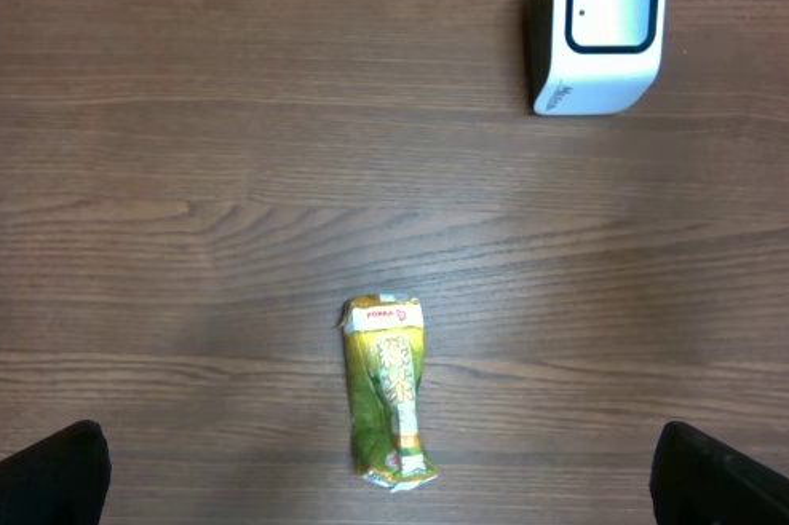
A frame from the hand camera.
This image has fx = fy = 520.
Sideways, where's the green packet at (385, 331) compared to the fingertips (centimeters)? Number only. Positive means left.
Answer:
-1.0
Estimate how far from the lens the green packet at (385, 331) is. Answer in centimeters. Number only.
Answer:
37.1
